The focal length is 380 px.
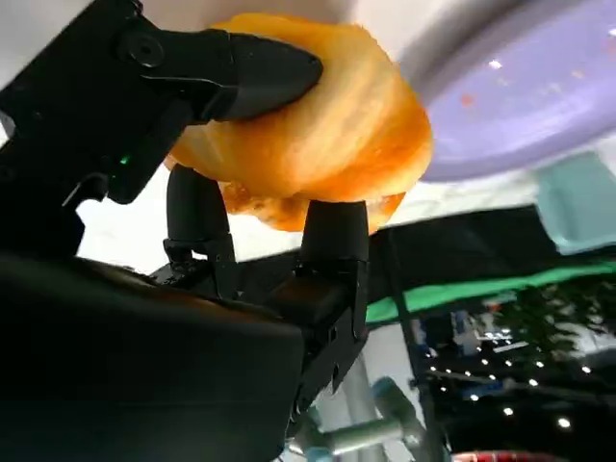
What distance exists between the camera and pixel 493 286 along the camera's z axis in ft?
2.84

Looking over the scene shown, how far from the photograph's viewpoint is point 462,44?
184 mm

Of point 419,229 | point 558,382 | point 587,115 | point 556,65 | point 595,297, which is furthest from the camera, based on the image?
point 558,382

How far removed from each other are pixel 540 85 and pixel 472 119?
0.04 meters

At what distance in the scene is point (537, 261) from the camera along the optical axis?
81.5 cm

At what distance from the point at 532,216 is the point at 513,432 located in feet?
14.78

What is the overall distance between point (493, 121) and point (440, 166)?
1.91 inches

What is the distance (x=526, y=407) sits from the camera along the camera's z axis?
4.23 m

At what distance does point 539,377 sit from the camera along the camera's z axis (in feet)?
13.68

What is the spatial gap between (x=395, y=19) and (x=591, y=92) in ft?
0.61

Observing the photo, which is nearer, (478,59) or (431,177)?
(478,59)

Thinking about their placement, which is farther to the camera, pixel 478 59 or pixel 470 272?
pixel 470 272

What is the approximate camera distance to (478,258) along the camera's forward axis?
801 mm

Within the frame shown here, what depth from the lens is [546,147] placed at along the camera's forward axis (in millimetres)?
304

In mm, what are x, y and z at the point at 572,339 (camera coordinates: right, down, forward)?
(2399, 952, 3394)

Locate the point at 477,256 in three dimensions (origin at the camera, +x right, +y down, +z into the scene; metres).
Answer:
(0.361, 0.046, 0.801)

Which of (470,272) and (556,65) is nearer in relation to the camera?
(556,65)

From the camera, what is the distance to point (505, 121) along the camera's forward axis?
0.28 metres

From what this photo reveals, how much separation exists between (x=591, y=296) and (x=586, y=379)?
1217 millimetres

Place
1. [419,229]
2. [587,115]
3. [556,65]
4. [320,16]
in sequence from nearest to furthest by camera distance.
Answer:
[320,16] → [556,65] → [587,115] → [419,229]

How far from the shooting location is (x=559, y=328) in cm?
343.1

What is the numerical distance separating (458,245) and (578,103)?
21.88 inches

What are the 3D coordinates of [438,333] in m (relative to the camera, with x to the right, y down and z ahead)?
(1.064, 0.810, 3.079)
